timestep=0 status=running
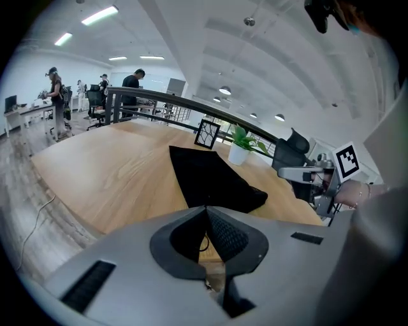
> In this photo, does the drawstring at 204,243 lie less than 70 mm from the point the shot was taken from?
no
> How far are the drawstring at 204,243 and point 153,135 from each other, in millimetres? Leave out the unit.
518
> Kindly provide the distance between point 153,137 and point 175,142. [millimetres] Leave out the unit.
116
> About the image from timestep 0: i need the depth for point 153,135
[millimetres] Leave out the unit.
476
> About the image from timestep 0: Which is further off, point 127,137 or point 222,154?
point 222,154
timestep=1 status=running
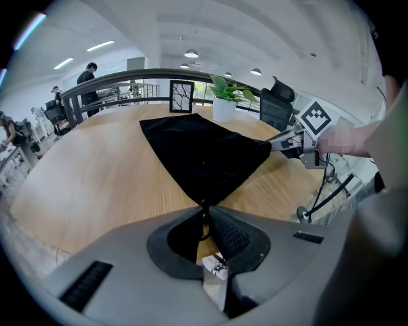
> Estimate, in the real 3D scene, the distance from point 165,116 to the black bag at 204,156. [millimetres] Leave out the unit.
315
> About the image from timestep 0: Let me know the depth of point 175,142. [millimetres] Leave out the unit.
484
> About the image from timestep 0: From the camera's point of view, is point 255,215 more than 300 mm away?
no
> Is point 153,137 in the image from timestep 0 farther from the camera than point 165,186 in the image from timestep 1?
yes
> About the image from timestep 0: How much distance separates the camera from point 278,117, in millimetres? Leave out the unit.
3990
